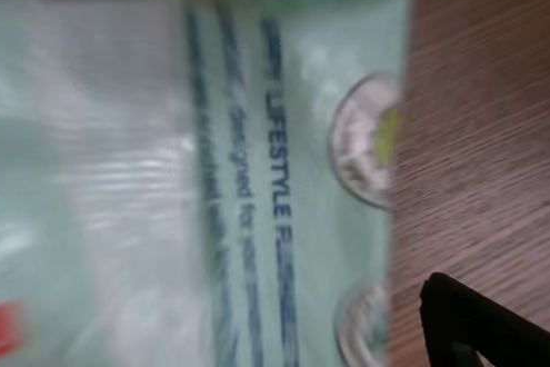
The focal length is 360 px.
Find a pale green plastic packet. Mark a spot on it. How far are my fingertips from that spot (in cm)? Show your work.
Where the fingertips would meet: pixel (233, 295), depth ≈ 9.5 cm
Pale green plastic packet: pixel (297, 61), depth ≈ 14.4 cm
Forward = object depth − fingertip depth = 14.4 − 9.5 = 4.9 cm
Right of the fingertips ≈ 2.5 cm
Down from the fingertips ≈ -7.6 cm
Distance = √(forward² + right² + down²) = √(4.9² + 2.5² + (-7.6)²) = 9.4 cm
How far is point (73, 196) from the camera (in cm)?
14.0
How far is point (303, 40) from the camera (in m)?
0.143
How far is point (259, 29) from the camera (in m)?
0.140
